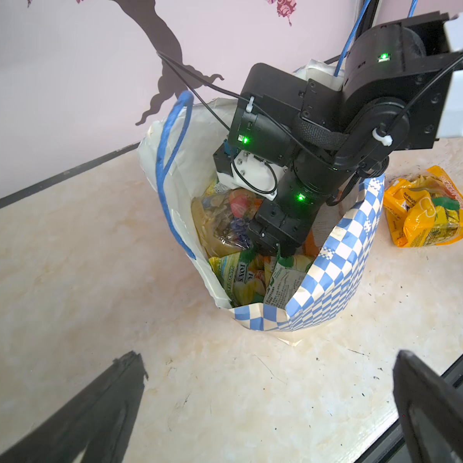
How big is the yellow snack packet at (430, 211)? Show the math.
Actual span ~ 12.9 cm
Edge pixels: (417, 174), (442, 244)
Apparent span = sqrt((442 - 417)**2 + (244 - 174)**2) = 74 px
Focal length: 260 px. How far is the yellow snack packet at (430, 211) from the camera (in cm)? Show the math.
Distance from the camera = focal length * actual span / apparent span = 260 * 12.9 / 74 = 45.3 cm
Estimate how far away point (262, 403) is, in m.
0.384
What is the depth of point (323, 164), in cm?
23.4
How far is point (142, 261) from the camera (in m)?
0.494
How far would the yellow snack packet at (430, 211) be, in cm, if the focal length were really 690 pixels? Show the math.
Distance from the camera = focal length * actual span / apparent span = 690 * 12.9 / 74 = 120.3 cm
